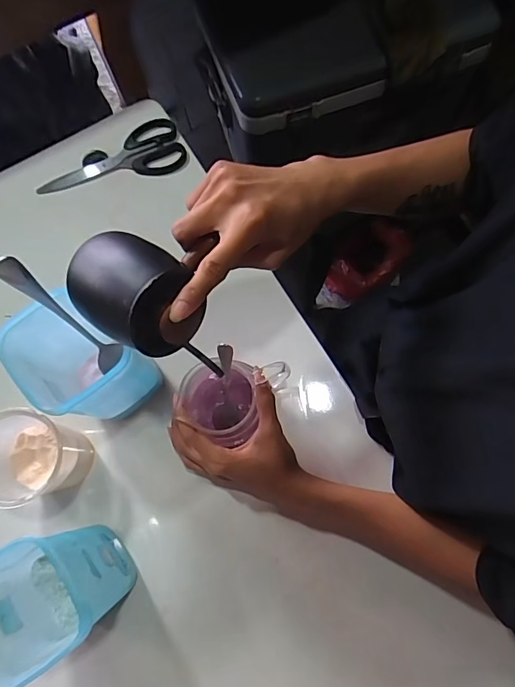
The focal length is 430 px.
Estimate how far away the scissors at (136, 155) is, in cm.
56.5
